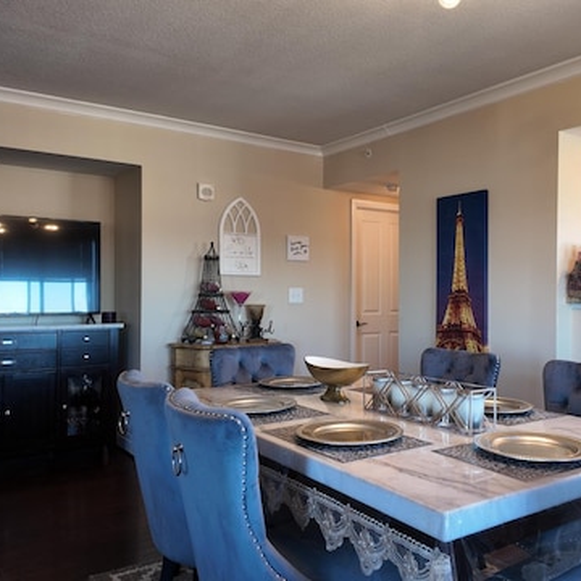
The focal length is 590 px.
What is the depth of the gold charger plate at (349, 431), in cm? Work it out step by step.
Edges: (296, 433), (402, 433)
True size ~ 31.5 cm
Size in pixels = 402 - 296 = 106 px
Distance = focal length * true size / size in pixels = 590 * 31.5 / 106 = 175.3 cm
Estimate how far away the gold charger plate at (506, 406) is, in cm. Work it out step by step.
Edges: (484, 405), (533, 407)
True size ~ 17.7 cm
Size in pixels = sqrt((533 - 484)**2 + (407 - 405)**2) = 49 px
Distance = focal length * true size / size in pixels = 590 * 17.7 / 49 = 213.1 cm
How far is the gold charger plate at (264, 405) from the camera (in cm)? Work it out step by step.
Edges: (221, 405), (296, 405)
True size ~ 27.9 cm
Size in pixels = 296 - 221 = 75 px
Distance = focal length * true size / size in pixels = 590 * 27.9 / 75 = 219.5 cm
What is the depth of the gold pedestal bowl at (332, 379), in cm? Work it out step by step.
Edges: (305, 366), (369, 366)
True size ~ 24.4 cm
Size in pixels = 369 - 305 = 64 px
Distance = focal length * true size / size in pixels = 590 * 24.4 / 64 = 224.9 cm
